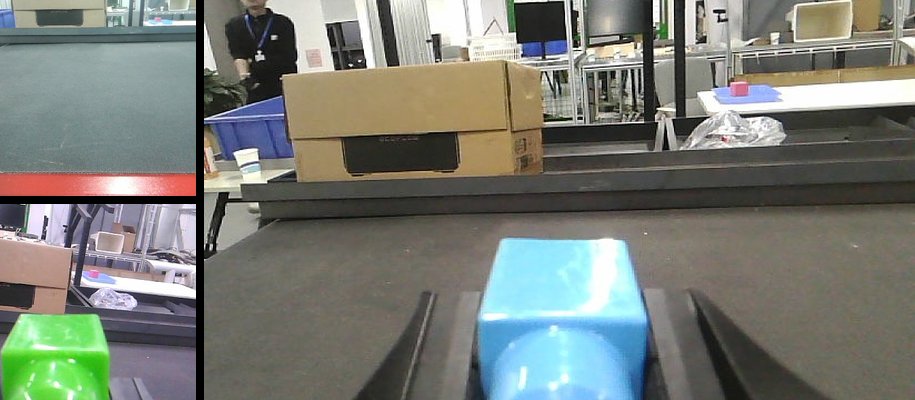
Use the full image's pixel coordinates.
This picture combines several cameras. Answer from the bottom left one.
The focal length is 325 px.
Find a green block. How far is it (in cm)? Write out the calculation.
Pixel: (53, 355)
Edge pixels: (2, 396), (108, 398)
Span in pixels = √((108 - 2)² + (398 - 396)²) = 106 px
Actual span ≈ 3.0 cm
Distance from the camera = focal length · actual span / span in pixels = 325 · 3.0 / 106 = 9.2 cm
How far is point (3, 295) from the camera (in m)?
0.982
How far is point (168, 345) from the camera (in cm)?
112.0
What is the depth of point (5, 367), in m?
0.094
